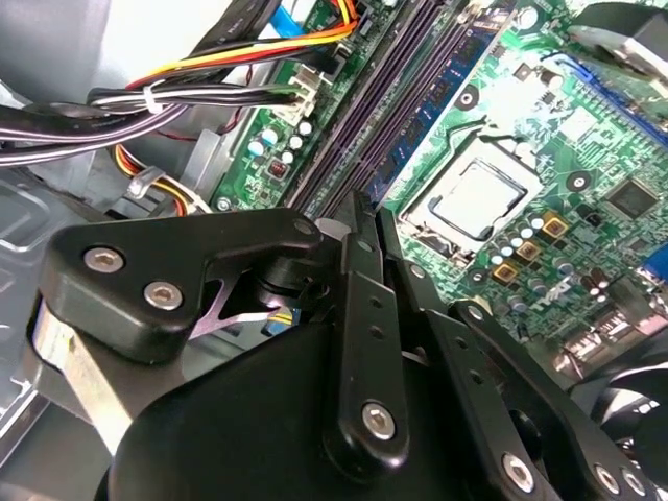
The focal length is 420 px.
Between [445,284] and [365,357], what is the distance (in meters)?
0.19

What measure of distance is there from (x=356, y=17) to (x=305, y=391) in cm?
14.1

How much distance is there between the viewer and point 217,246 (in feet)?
0.30

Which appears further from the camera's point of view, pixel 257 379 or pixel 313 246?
pixel 313 246

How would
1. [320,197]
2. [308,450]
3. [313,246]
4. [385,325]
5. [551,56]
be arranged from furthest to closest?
1. [320,197]
2. [551,56]
3. [313,246]
4. [385,325]
5. [308,450]

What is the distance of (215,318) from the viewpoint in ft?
0.33

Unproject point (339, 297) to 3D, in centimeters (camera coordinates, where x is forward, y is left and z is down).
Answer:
(9.7, -0.2, 1.2)

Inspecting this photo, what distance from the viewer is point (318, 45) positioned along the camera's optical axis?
152 mm

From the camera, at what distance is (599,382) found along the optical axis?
0.21 meters

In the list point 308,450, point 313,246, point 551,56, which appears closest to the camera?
point 308,450

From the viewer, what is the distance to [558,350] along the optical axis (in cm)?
27.1

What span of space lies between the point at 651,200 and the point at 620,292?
0.06 metres

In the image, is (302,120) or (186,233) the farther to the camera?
(302,120)

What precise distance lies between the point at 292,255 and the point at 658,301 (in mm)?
234

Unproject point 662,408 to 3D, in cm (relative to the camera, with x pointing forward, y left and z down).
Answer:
(18.0, -14.5, 7.1)

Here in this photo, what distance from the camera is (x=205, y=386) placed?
6.6 centimetres

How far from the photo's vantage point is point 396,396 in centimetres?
7.1

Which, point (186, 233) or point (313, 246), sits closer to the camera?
point (186, 233)

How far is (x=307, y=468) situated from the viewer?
0.199 ft

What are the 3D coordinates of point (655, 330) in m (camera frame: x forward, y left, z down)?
(0.198, -0.157, 0.040)

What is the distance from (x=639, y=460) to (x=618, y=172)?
0.13 meters

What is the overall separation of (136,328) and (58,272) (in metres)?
0.02

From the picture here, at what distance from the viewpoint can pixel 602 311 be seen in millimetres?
252
